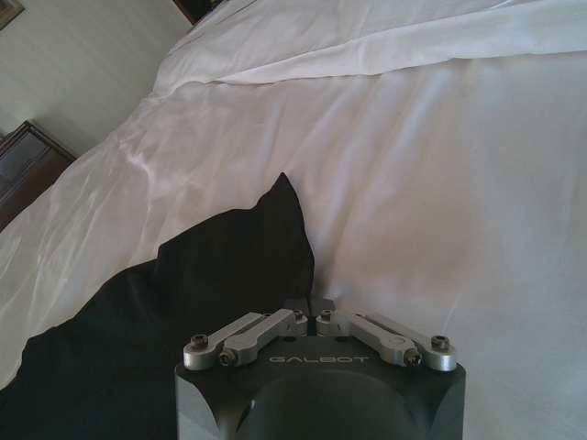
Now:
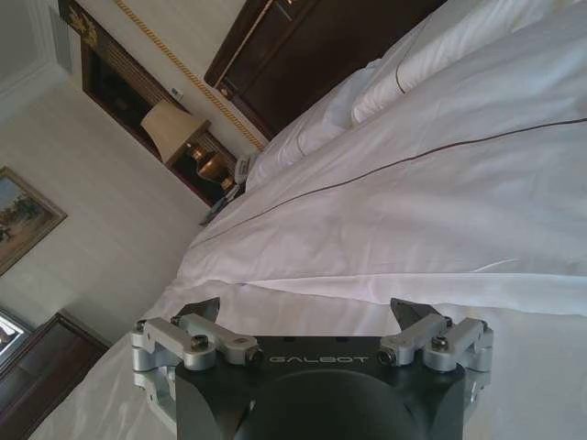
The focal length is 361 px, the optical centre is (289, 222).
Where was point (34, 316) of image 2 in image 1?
[3, 123]
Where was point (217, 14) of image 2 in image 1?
out of view
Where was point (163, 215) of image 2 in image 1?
[141, 30]
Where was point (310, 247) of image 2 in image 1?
[300, 25]
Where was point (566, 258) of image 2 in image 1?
out of view
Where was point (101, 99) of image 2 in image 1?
out of view
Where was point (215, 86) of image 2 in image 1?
out of view
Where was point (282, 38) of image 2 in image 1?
out of view
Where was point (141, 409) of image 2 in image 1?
[108, 193]
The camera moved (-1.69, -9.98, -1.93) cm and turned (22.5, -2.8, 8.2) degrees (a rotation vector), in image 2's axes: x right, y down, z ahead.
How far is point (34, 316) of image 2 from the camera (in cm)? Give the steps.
Match in image 1: (3, 123)
Lens distortion: small
Without the rotation = (3, 123) rotated by (-22.5, 2.8, -8.2) degrees = (32, 307)
Shift in y = 307 - 316 = -9 px, too small to triangulate
Estimated depth ~ 286.0 cm
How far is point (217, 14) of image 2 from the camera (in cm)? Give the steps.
Match in image 1: out of view, so can't triangulate
Estimated depth ~ 168.5 cm
